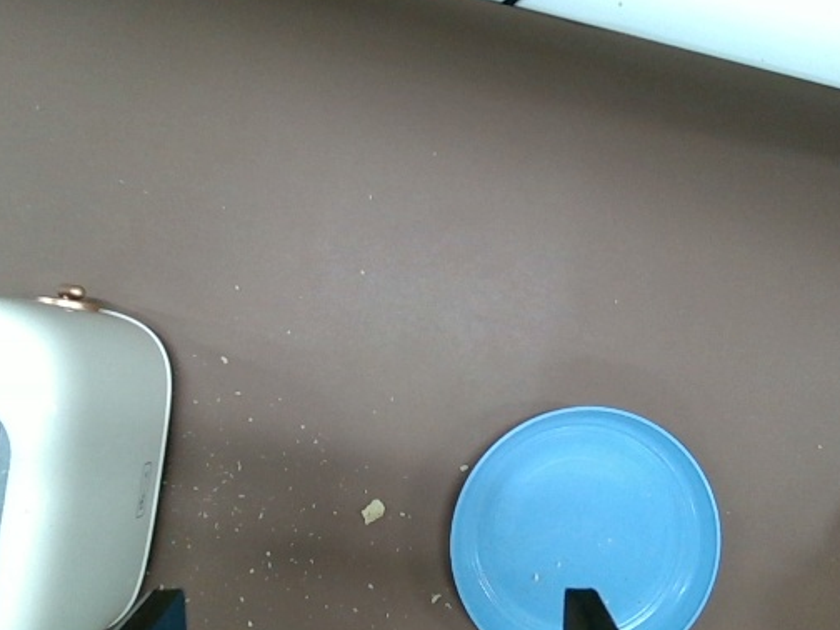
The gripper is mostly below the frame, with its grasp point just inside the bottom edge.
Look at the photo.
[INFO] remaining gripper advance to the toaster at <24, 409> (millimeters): 151
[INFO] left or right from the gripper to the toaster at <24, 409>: left
